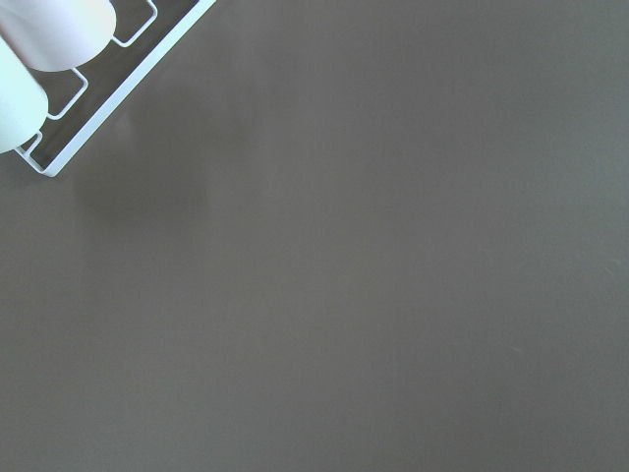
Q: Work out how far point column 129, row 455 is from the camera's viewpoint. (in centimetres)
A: 36.5
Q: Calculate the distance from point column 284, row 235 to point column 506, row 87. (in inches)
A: 8.5
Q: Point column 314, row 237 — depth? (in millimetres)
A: 371
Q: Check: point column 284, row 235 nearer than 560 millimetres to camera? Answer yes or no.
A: yes
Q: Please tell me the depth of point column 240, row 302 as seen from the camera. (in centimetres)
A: 37.1
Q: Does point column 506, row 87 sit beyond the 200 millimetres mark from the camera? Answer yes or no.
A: yes
